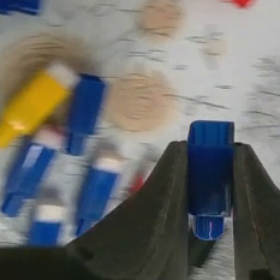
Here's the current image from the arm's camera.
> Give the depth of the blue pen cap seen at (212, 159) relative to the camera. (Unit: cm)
About 13.2 centimetres
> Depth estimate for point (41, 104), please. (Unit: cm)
About 20.9 centimetres
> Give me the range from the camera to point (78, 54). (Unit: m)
About 0.219 metres
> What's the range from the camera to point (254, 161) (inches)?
About 4.9 inches
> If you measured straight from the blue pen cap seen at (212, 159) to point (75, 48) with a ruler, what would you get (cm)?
About 10.5 centimetres
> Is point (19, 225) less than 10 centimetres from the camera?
No
